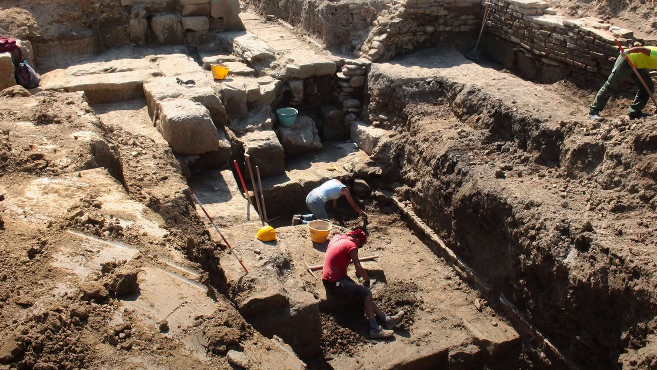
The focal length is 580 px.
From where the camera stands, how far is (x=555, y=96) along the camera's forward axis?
7234 millimetres

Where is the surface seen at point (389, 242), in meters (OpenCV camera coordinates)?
(0.78, 0.74, 7.34)

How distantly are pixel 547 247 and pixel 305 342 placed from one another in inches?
95.3

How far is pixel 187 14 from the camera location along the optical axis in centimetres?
921

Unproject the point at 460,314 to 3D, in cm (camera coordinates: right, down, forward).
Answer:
(139, 137, 601)

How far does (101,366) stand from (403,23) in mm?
7402

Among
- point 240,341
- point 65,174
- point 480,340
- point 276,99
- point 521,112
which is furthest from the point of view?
point 276,99

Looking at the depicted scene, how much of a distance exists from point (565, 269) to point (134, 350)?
3803 mm

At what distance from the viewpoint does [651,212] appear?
17.0ft

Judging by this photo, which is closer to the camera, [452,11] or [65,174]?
[65,174]

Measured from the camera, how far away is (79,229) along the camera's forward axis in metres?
3.67

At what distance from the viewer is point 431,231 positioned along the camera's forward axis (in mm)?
7228

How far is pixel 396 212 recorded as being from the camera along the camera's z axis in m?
7.95

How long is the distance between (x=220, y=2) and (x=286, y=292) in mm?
6153

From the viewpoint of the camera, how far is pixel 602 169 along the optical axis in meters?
5.77

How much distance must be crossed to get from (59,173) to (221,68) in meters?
4.21

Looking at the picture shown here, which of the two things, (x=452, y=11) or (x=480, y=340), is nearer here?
(x=480, y=340)

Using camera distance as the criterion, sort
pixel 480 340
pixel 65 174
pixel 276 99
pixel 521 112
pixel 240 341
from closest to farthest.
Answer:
pixel 240 341 < pixel 65 174 < pixel 480 340 < pixel 521 112 < pixel 276 99

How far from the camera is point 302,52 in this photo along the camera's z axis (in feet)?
31.0

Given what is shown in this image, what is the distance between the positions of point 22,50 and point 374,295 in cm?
528

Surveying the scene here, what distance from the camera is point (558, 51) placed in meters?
7.71

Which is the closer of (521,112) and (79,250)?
(79,250)

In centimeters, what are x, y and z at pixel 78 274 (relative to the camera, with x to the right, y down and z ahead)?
(-139, 50, 328)
